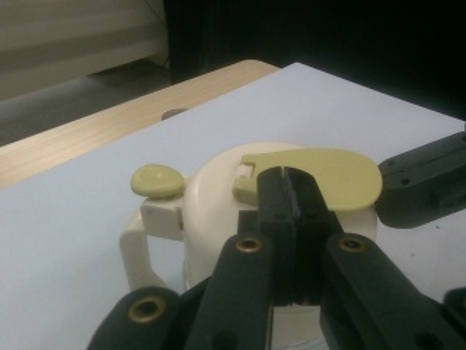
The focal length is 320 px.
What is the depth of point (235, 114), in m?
0.400
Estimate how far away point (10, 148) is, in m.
0.349
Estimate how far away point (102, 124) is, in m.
0.398
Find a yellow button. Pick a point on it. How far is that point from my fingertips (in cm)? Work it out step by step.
Where the fingertips would meet: pixel (279, 196), depth ≈ 11.4 cm
Yellow button: pixel (158, 184), depth ≈ 13.1 cm
Ahead = object depth − fingertip depth = 13.1 − 11.4 = 1.7 cm
Right of the fingertips ≈ -4.8 cm
Down from the fingertips ≈ -0.4 cm
Distance = √(ahead² + right² + down²) = √(1.7² + (-4.8)² + (-0.4)²) = 5.1 cm
